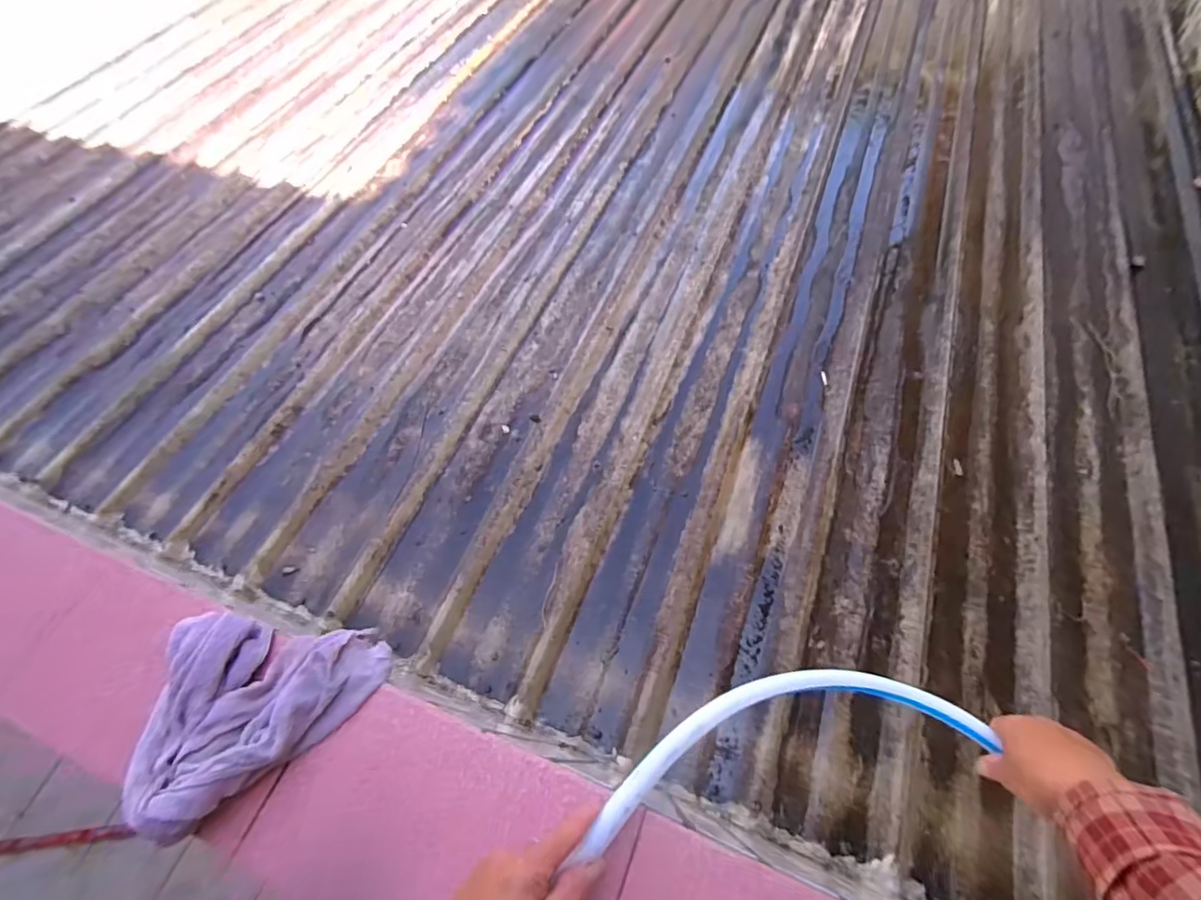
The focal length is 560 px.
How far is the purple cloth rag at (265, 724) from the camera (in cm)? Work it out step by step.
Edges: (123, 822), (382, 641)
True span ~ 27.5 cm
Apparent span = sqrt((382 - 123)**2 + (822 - 641)**2) = 316 px
Depth = focal length * true span / apparent span = 560 * 27.5 / 316 = 48.7 cm
